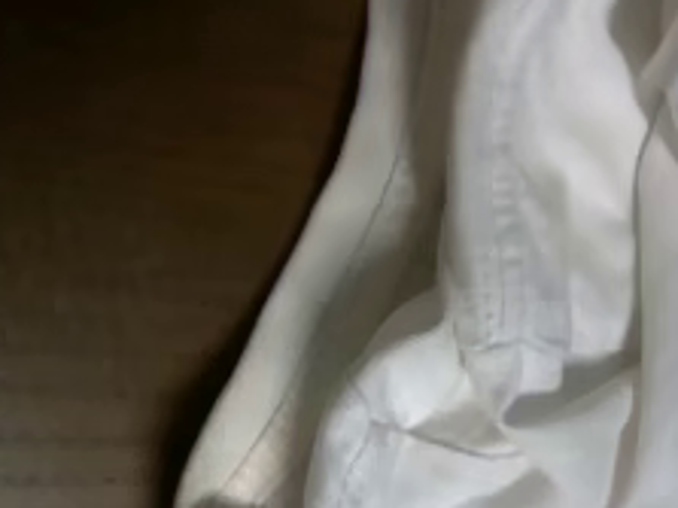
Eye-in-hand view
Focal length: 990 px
For the log: distance between pixel (x=4, y=135) and pixel (x=329, y=290) (mm)? Roughly is fine. Close to 63 mm.
Would you say pixel (x=4, y=135) sits under 110 mm away from the camera? nope
need distance pixel (x=415, y=345) to pixel (x=244, y=275)
Answer in mm. Roughly is fine. About 36 mm apart.
Could you estimate how far pixel (x=107, y=433) is from the camera (mm)? Roughly is fine. Looks like 175 mm.
Let me know the depth of pixel (x=396, y=165). Answer in mm. Roughly is fine. Estimated at 189 mm.
Estimate the distance between the camera and pixel (x=244, y=275). Answer in mm. Roughly is fine. 182 mm.
Give me the depth of pixel (x=415, y=345). Answer in mm. Roughly is fine. Maybe 167 mm.
